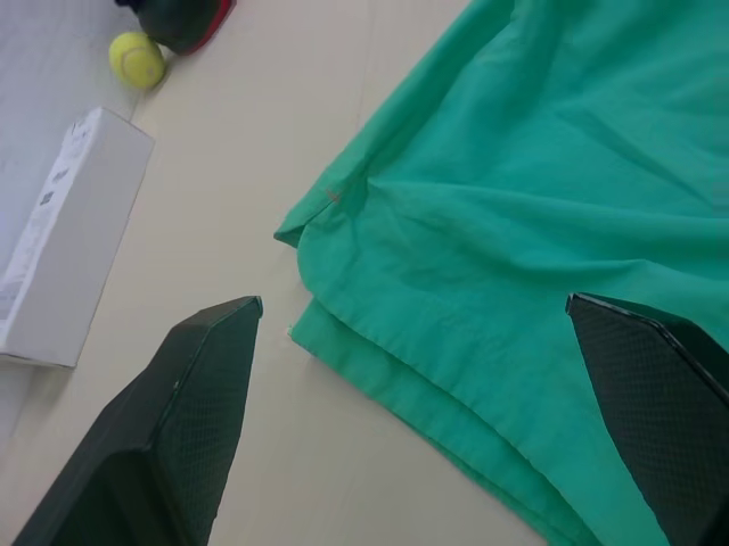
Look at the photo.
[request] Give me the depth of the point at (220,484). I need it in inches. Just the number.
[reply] 3.1
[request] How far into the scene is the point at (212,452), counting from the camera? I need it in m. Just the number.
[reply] 0.073
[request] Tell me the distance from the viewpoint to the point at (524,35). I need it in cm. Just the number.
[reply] 21.0
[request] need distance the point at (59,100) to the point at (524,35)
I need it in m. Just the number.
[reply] 0.542
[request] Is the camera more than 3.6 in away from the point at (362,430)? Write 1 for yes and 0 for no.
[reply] 1
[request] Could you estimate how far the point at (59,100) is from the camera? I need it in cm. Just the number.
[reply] 52.2
